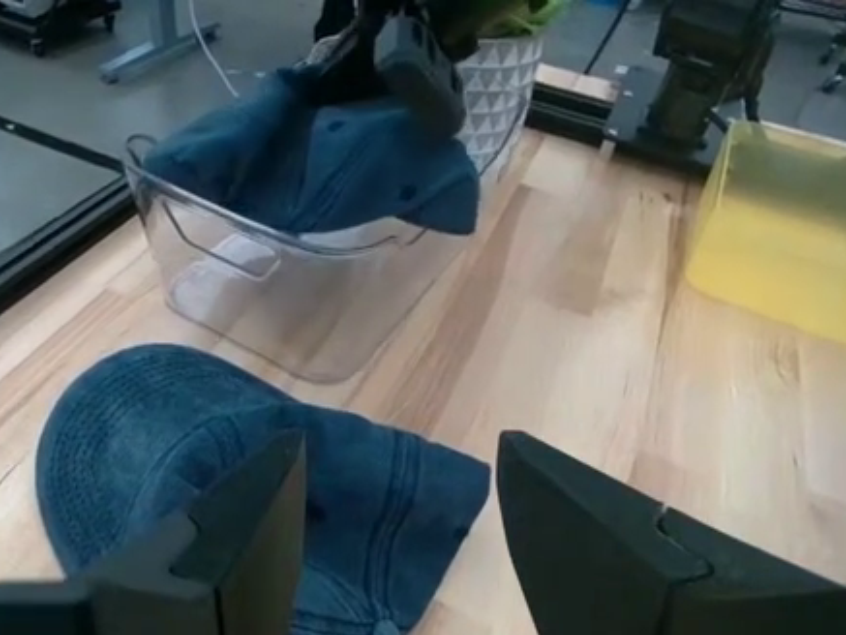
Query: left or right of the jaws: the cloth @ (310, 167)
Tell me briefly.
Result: I'd say left.
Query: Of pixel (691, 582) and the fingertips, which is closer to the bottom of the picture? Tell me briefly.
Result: Pixel (691, 582) is nearer the bottom of the picture than the fingertips.
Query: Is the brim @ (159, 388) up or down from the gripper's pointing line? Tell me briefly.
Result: The gripper should go down.
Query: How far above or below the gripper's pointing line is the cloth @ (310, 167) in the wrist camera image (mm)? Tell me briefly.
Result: Should be 34 mm up.
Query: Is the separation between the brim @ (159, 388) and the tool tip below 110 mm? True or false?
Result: false
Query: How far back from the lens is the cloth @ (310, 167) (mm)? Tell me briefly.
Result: It's 358 mm away.
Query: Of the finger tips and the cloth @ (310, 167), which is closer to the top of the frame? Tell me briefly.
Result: The cloth @ (310, 167) is nearer the top of the frame than the finger tips.
